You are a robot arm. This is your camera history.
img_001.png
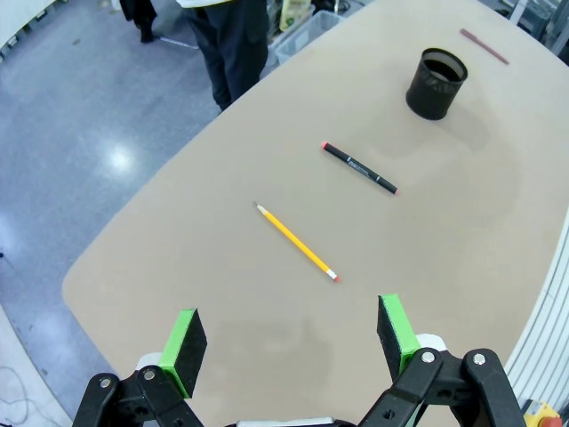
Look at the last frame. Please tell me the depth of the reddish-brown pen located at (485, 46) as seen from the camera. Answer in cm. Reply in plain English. Roughly 58.6 cm.
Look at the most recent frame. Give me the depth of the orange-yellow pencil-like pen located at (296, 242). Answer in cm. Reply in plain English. The camera is 43.5 cm from the orange-yellow pencil-like pen located at (296, 242).
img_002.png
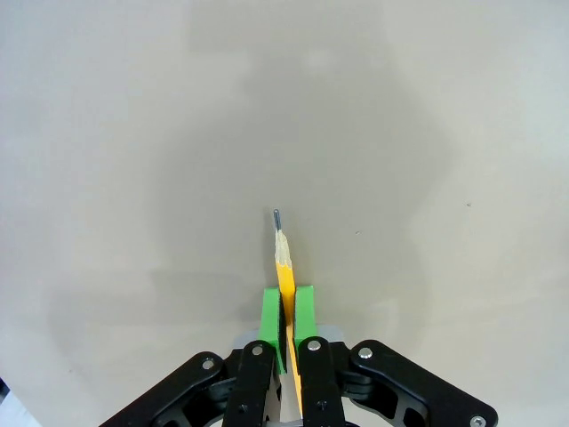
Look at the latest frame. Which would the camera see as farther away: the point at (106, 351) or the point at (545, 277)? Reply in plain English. The point at (106, 351).
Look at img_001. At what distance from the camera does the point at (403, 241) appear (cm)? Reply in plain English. Depth: 43.6 cm.
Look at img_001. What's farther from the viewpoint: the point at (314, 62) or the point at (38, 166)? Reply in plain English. I think the point at (38, 166).
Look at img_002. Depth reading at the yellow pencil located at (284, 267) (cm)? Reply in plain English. The yellow pencil located at (284, 267) sits about 14.7 cm away.
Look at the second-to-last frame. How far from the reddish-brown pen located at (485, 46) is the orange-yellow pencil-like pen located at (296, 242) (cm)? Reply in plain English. Around 66.1 cm.
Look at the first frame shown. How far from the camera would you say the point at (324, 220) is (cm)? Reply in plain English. Close to 45.1 cm.
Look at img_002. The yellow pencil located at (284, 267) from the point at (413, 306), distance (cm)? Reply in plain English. Looks like 7.6 cm.
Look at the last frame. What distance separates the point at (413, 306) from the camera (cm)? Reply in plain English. Estimated at 16.3 cm.
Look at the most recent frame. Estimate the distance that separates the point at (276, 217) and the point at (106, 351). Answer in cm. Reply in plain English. Straight line: 15.3 cm.
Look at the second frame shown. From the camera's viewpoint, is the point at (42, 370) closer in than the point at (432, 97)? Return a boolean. false
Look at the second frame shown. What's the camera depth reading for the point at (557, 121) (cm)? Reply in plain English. 12.1 cm from the camera.
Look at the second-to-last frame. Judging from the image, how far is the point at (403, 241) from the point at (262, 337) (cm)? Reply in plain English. ~23.4 cm
